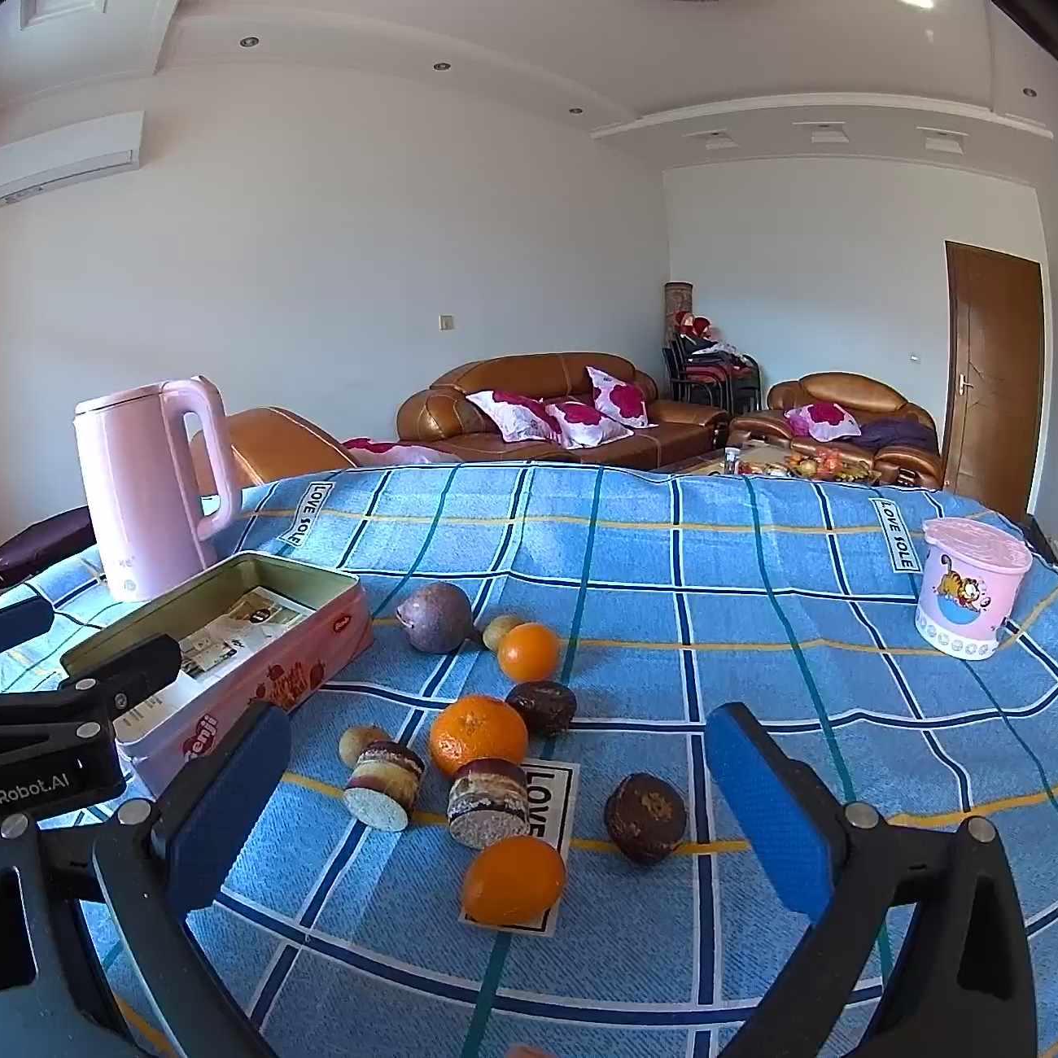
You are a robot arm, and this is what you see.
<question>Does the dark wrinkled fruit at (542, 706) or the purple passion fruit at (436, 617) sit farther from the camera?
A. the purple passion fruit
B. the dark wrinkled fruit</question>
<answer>A</answer>
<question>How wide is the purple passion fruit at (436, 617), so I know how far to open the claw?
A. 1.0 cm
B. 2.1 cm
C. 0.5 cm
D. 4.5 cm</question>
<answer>D</answer>
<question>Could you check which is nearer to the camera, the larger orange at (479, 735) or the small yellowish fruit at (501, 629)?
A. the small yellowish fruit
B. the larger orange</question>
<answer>B</answer>
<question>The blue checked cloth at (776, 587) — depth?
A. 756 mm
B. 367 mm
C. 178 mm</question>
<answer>B</answer>
